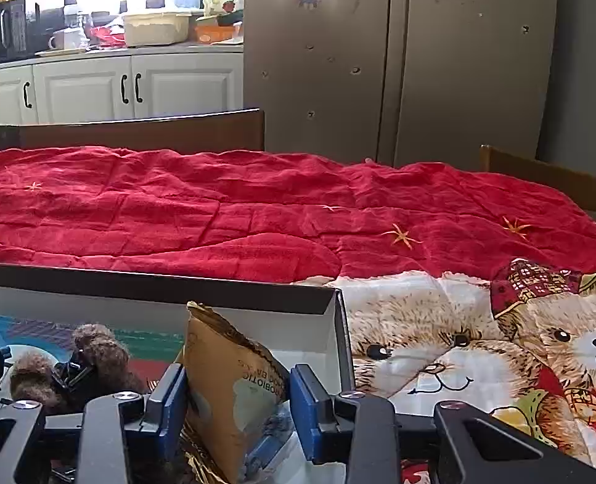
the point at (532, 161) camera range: 58 cm
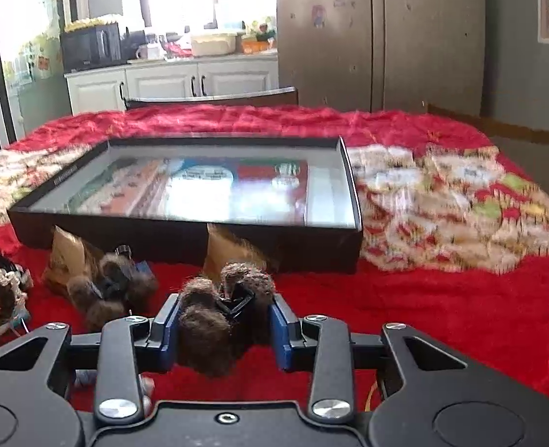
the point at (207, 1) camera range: 202 cm
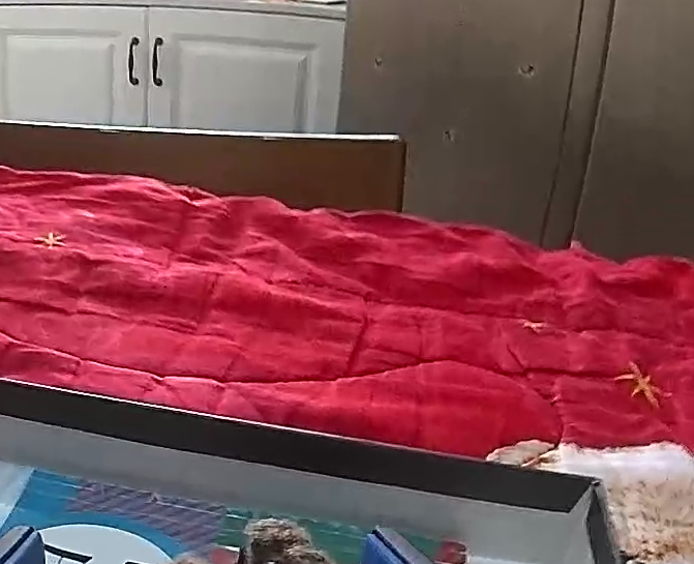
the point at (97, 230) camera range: 45 cm
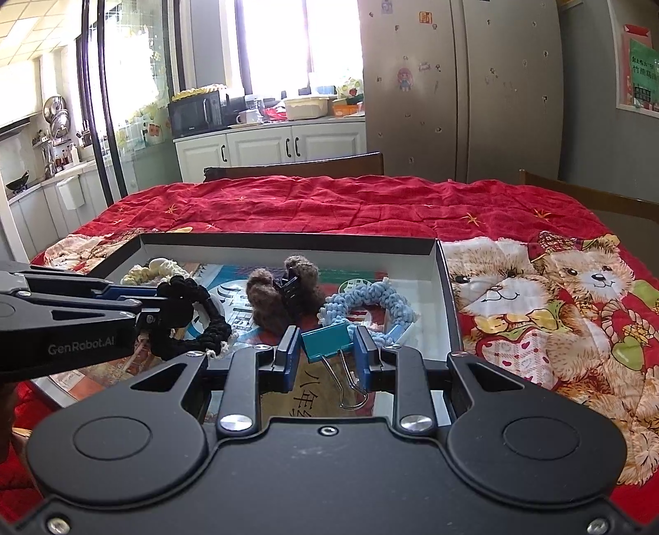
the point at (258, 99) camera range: 186 cm
